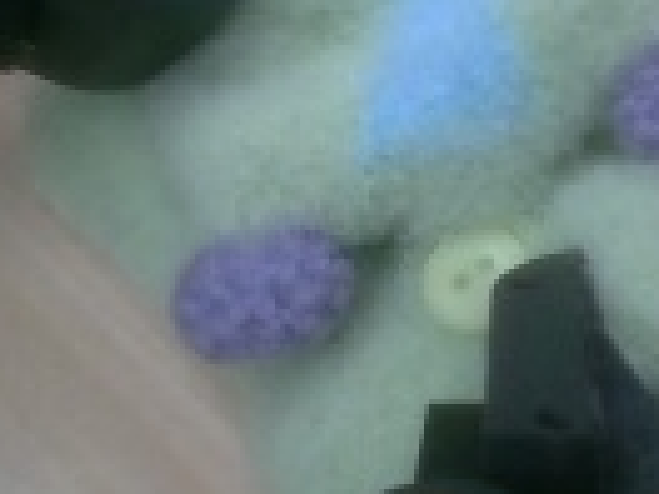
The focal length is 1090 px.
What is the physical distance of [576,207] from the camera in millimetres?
90

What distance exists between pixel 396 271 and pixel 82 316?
6.2 cm

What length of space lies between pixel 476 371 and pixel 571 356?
0.052 feet

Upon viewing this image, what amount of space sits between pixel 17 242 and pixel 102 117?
0.104 feet

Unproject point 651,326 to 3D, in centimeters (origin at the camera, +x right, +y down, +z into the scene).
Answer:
(2.6, 0.6, 8.5)

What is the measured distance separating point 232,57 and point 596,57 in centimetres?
3.3

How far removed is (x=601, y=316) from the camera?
8.7cm

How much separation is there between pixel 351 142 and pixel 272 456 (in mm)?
30

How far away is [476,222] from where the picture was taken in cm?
9.3

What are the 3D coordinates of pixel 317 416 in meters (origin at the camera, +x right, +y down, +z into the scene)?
(-0.001, 0.015, 0.096)

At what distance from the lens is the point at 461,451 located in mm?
78

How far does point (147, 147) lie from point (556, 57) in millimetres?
47

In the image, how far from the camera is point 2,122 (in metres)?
0.159

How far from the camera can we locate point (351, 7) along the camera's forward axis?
0.099 metres

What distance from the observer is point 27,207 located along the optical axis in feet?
0.504

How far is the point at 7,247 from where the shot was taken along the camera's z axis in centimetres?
15.3

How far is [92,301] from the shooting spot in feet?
0.477

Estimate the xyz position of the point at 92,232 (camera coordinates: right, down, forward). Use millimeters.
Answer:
(-29, -2, 145)
